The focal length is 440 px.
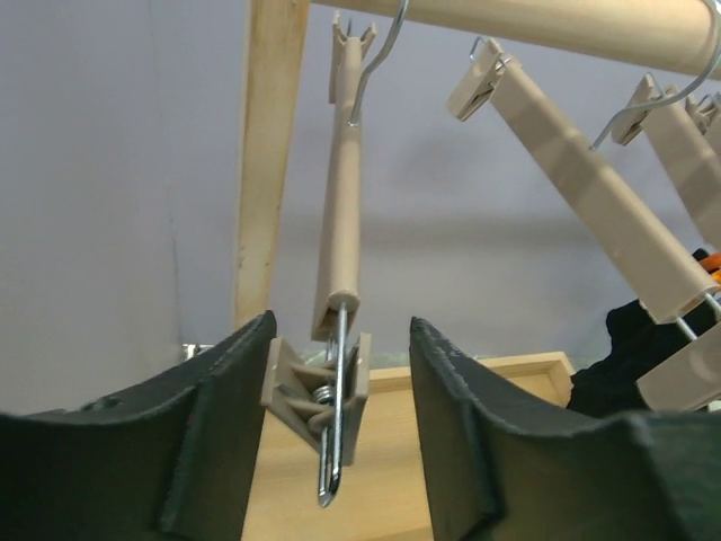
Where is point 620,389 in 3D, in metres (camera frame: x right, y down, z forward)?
(0.306, 0.136, 0.511)

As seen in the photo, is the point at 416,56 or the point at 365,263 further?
the point at 365,263

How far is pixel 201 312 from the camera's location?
0.61m

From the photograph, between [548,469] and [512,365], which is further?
[512,365]

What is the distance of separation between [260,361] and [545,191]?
1.597ft

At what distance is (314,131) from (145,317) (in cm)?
23.7

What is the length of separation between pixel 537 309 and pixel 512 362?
9.6cm

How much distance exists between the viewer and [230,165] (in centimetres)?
44.6

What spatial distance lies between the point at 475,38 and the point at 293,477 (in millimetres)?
531

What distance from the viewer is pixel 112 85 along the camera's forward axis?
27.6 centimetres

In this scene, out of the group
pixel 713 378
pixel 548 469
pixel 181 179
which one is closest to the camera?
pixel 548 469

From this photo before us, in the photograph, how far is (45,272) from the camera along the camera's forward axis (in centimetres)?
20.4

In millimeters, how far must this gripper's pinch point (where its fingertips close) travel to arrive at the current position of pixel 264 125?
75

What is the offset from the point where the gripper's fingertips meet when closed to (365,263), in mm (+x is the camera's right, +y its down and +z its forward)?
(14, -31, 424)

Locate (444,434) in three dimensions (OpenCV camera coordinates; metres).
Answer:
(0.016, 0.030, 0.082)

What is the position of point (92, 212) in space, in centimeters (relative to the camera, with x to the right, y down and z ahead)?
(-15.6, -3.6, 25.7)

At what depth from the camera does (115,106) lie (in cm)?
28.3

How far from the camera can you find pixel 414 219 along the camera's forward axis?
529 mm

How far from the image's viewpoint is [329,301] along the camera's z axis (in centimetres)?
13.5

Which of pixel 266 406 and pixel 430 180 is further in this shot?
pixel 430 180

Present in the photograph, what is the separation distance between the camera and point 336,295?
5.26 inches

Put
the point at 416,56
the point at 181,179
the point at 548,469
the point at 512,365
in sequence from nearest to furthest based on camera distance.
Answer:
1. the point at 548,469
2. the point at 416,56
3. the point at 181,179
4. the point at 512,365

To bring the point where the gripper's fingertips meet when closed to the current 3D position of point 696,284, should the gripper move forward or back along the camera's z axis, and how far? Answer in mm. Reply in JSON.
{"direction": "forward", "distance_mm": 35}

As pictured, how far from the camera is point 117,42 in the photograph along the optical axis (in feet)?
0.92

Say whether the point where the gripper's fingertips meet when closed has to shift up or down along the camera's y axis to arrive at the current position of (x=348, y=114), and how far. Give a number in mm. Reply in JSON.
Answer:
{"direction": "up", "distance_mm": 88}

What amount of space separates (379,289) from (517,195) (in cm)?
21.7

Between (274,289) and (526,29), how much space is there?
0.47m
